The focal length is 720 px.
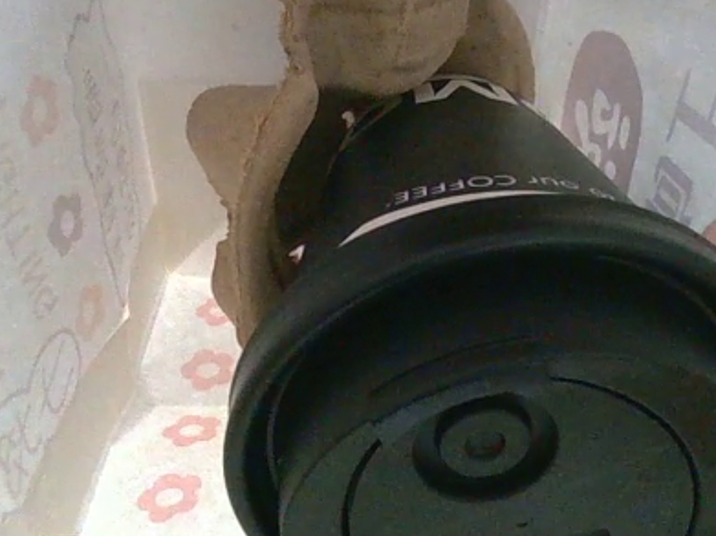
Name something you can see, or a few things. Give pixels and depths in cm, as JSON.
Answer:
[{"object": "black coffee cup", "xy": [500, 410], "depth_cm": 8.9}]

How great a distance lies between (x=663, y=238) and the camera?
0.089m

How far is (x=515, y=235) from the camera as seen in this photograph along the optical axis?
0.088 m

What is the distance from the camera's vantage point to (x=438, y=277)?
0.091m

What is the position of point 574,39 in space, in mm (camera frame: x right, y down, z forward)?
(61, -65, 199)

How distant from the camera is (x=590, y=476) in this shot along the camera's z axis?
9.4cm

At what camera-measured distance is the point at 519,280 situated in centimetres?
9.0

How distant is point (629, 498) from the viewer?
0.096m

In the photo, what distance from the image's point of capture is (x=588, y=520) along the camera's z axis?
9.9 cm

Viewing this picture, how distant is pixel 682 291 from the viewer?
93mm

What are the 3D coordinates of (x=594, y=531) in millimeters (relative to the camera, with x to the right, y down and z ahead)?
(35, 39, 101)
